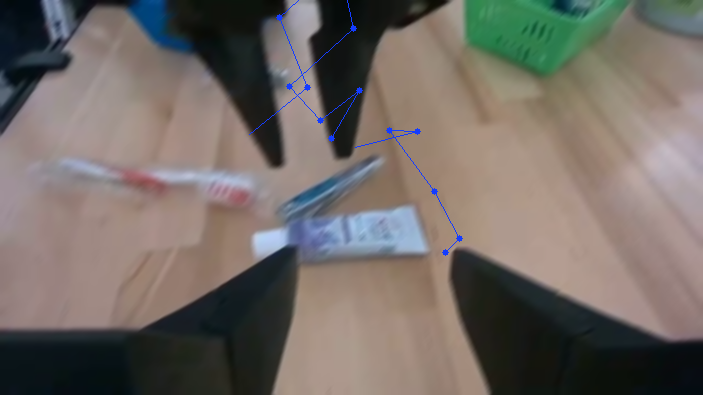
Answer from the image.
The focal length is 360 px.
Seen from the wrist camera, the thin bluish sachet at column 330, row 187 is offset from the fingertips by 2cm to the left.
